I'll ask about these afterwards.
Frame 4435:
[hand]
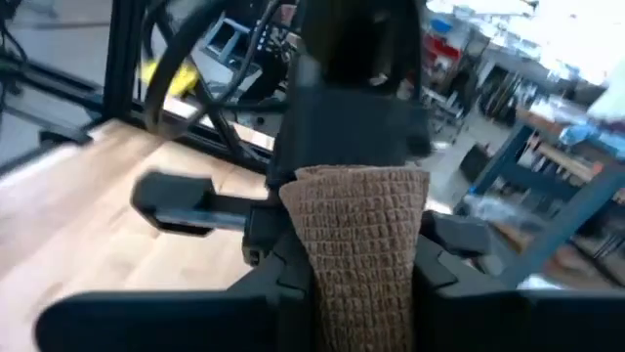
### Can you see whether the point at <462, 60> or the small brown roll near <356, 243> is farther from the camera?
The point at <462, 60>.

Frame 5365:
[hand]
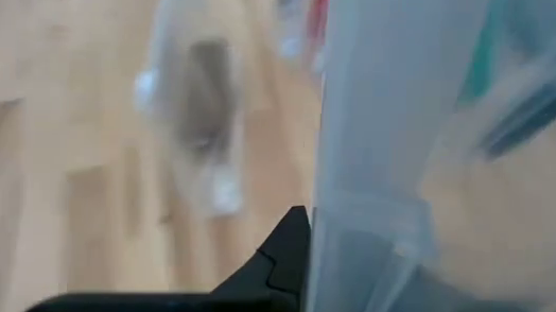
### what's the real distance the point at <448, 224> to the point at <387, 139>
Approximately 0.098 meters.

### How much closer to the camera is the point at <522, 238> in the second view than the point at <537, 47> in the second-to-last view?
4.014 meters.

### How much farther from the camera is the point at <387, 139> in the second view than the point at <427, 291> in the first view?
0.242 meters.

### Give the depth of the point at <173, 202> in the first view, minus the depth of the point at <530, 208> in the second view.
-0.173 meters.

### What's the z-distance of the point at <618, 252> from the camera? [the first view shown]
Approximately 1.884 meters.

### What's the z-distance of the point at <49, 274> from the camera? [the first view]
Approximately 0.292 meters.

